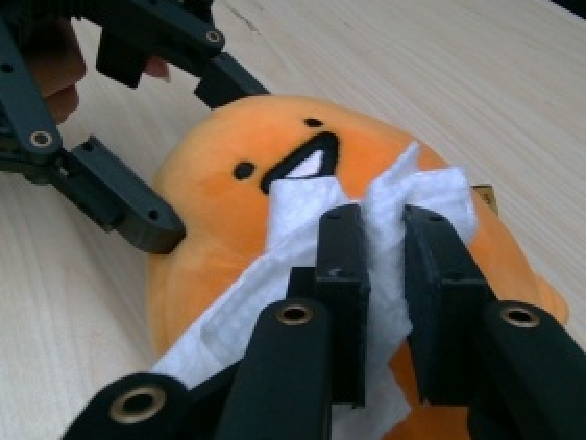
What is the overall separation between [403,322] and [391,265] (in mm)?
12

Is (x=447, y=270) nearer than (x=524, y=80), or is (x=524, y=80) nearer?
(x=447, y=270)

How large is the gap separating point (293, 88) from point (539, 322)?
29.2 centimetres

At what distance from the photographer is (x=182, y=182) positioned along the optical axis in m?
0.141

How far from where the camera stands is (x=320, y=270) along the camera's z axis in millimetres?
74

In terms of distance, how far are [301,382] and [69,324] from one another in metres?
0.182

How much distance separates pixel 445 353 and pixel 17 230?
231mm

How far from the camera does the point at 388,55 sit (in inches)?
14.57

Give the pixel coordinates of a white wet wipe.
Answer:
[278,282]

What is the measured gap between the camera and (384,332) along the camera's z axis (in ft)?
0.290

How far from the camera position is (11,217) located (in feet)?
0.792

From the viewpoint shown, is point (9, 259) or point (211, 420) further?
point (9, 259)

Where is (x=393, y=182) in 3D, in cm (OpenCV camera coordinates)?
(2.6, -1.0, 11.4)

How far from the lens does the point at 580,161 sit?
29.9 cm

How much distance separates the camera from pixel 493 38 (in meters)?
0.405

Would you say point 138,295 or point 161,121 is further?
point 161,121

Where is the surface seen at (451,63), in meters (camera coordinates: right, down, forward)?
(0.135, -0.133, 0.370)

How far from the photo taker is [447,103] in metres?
0.332
